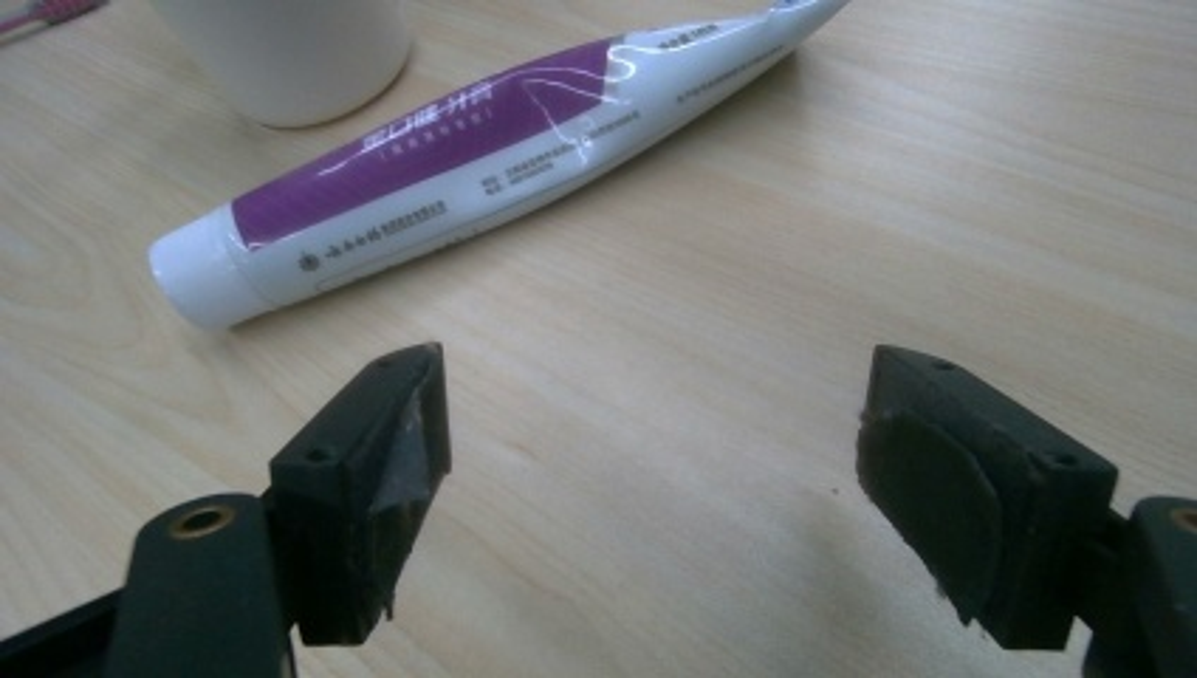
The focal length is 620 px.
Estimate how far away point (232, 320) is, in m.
0.159
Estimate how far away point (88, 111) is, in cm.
24.0
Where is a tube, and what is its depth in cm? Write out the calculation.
Location: (467, 134)
Opposite edges: (476, 84), (532, 210)
Apparent size = √((532 − 476)² + (210 − 84)²) = 138 px
True size ≈ 3.6 cm
Distance = focal length × true size / apparent size = 620 × 3.6 / 138 = 16.2 cm
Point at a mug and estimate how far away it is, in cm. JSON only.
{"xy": [289, 49], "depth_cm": 18.7}
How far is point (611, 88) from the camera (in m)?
0.160
